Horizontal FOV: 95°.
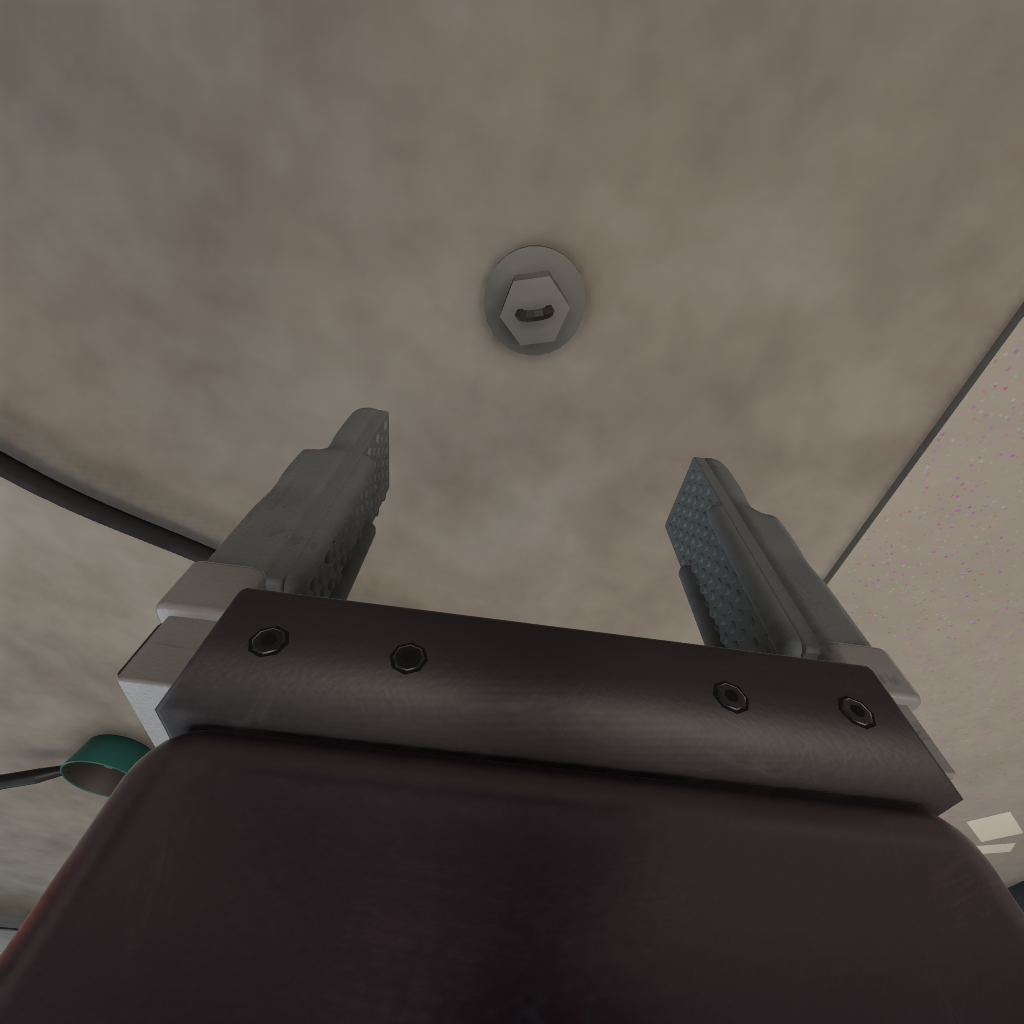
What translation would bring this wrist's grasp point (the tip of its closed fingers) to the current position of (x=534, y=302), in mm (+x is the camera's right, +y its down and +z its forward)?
(9, -140, 189)

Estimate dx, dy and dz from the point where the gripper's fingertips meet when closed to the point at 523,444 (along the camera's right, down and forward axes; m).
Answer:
(0.003, -0.051, 0.295)

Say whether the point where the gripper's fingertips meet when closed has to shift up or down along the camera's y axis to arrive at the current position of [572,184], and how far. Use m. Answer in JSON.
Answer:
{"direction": "up", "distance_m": 0.218}

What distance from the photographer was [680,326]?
38.2cm

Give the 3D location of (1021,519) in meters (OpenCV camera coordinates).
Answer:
(0.509, 0.007, 0.468)

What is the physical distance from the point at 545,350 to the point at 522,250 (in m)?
0.07

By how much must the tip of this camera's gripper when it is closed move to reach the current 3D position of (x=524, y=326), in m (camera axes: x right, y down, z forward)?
(0.001, -0.126, 0.199)

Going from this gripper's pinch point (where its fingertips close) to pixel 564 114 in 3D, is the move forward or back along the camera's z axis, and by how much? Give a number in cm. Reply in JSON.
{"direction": "forward", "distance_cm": 15.6}

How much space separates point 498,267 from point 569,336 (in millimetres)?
76

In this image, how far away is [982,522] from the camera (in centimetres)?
47.1

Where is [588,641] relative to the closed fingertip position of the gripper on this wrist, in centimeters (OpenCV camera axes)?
(0.3, 3.2, -8.6)

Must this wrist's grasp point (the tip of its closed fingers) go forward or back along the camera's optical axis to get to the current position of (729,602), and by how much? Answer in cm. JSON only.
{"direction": "back", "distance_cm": 3.9}

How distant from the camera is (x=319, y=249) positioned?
35.8 centimetres

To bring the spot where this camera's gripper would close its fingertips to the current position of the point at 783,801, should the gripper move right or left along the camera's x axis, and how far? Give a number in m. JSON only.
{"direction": "right", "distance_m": 0.023}

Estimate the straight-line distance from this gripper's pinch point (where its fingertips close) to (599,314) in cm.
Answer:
27.6

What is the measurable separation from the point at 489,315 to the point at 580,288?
74 mm

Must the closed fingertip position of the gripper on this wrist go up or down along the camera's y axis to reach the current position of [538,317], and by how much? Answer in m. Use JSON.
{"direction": "up", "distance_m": 0.126}

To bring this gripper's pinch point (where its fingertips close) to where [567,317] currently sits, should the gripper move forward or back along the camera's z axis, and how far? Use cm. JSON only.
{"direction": "forward", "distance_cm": 22.0}

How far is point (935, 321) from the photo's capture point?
1.225ft

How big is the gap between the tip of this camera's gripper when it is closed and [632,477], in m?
0.33
